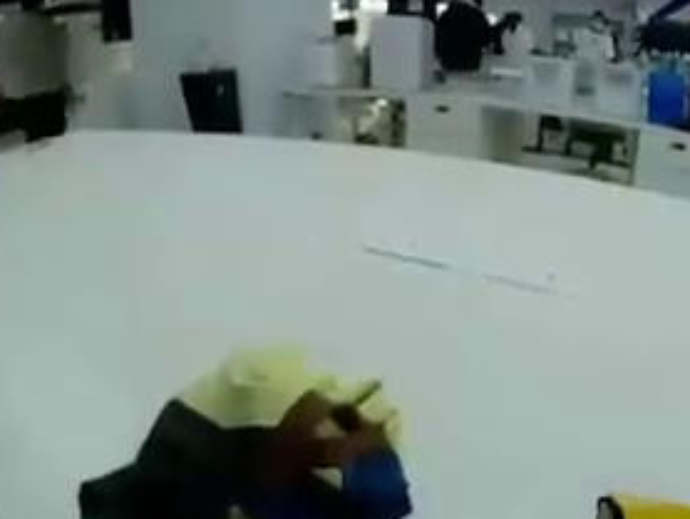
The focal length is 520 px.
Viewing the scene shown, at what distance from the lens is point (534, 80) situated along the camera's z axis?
231.1 cm

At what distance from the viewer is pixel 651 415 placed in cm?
39.3

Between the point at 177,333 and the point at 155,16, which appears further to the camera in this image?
the point at 155,16

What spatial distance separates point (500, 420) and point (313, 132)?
3205mm

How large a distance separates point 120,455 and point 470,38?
4.724 metres

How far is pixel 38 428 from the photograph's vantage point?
14.82 inches

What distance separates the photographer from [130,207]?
3.074 ft

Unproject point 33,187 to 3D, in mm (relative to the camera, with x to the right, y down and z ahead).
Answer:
(-756, -184, 1118)

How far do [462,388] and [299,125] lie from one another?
309.4 cm

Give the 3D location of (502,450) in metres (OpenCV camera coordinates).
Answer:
(0.124, 0.145, 0.374)

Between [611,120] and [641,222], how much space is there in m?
1.568

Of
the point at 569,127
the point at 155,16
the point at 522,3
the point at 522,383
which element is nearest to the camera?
the point at 522,383

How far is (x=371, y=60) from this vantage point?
265.1 centimetres

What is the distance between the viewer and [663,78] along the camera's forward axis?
2.070 m

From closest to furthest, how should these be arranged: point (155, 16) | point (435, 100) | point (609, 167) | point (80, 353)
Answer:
point (80, 353)
point (435, 100)
point (155, 16)
point (609, 167)

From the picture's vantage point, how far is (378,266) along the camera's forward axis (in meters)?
0.681

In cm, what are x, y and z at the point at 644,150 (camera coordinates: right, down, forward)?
(136.2, -49.8, 207.3)

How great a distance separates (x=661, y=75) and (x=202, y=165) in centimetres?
216.0

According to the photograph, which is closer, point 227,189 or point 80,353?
point 80,353

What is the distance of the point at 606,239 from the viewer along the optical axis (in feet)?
2.501

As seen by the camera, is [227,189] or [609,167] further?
[609,167]

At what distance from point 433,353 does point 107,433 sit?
1.002ft

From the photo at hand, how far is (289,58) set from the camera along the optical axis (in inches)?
128.38
